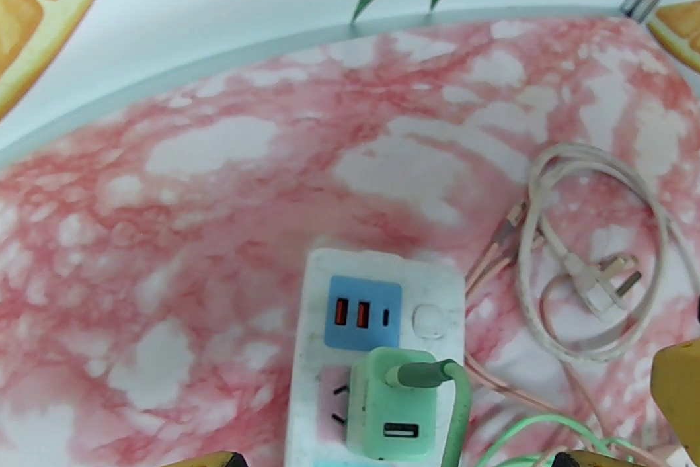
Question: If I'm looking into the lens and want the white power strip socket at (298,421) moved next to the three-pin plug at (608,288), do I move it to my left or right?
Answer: left

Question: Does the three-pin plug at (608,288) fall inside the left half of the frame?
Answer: no

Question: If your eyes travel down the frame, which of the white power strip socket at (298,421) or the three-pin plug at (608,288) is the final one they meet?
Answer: the white power strip socket

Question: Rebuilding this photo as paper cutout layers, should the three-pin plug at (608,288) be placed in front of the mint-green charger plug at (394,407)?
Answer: no

